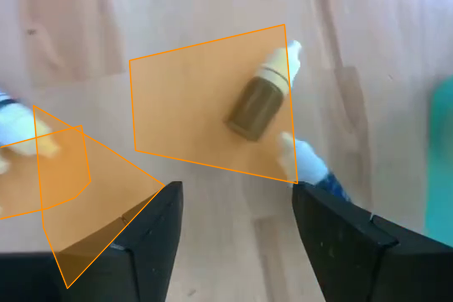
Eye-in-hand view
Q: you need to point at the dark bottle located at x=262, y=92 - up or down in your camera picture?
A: up
